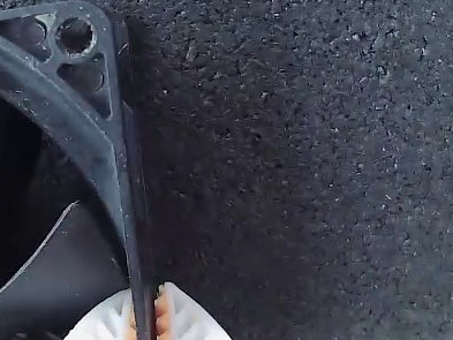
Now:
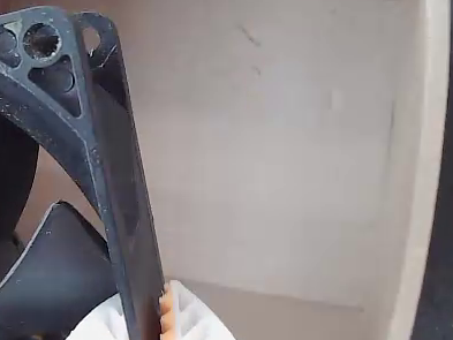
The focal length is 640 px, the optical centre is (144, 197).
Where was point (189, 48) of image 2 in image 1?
out of view
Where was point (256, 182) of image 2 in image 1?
out of view
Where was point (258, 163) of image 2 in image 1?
out of view
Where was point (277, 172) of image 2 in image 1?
out of view
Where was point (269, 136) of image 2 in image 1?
out of view
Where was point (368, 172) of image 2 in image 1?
out of view
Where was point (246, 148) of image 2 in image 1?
out of view
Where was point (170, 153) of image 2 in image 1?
out of view
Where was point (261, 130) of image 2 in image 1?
out of view
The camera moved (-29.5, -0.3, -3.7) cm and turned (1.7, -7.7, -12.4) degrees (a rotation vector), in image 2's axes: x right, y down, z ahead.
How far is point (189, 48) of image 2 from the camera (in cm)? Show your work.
In image 1: out of view, so can't triangulate
Depth by eye ≈ 24.1 cm
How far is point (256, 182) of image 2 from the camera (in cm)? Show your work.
In image 1: out of view, so can't triangulate
Depth by eye ≈ 24.2 cm
